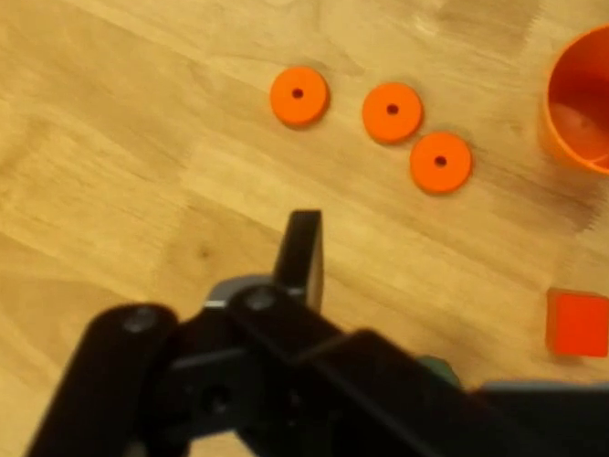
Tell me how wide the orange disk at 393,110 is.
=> 37 millimeters
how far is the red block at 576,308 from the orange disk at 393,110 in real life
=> 158 millimeters
